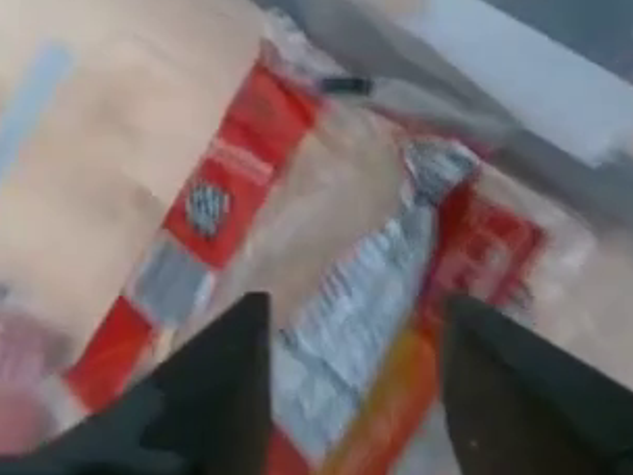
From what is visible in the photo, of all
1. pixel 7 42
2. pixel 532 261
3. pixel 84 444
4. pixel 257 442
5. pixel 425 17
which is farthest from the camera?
pixel 7 42

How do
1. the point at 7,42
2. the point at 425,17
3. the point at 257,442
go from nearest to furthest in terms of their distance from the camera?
1. the point at 257,442
2. the point at 425,17
3. the point at 7,42

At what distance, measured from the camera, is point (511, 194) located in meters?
0.26

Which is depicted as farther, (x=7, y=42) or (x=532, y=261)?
(x=7, y=42)

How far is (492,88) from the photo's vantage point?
0.663 feet

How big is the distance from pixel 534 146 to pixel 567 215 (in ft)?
0.10

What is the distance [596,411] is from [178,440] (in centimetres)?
4.1

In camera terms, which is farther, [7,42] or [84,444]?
[7,42]

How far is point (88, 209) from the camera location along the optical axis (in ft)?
0.98

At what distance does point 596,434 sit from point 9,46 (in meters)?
0.34

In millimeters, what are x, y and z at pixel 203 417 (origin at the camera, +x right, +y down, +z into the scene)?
(-11, 18, 66)

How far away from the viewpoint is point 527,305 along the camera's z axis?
10.14 inches

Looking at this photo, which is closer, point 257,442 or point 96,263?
point 257,442

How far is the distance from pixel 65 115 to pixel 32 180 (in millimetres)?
35

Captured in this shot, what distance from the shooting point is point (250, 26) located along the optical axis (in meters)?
0.28

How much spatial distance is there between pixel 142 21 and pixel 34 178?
0.295 ft

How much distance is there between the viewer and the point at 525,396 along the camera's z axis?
0.246ft

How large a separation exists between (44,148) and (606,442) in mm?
301

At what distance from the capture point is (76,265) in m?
0.30

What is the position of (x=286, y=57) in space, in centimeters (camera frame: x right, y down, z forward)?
(-1.3, -7.4, 27.2)

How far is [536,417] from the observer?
7.3 centimetres

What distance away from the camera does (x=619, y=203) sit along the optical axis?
255mm

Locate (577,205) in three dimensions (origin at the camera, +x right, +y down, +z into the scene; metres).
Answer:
(0.099, -0.012, 0.258)
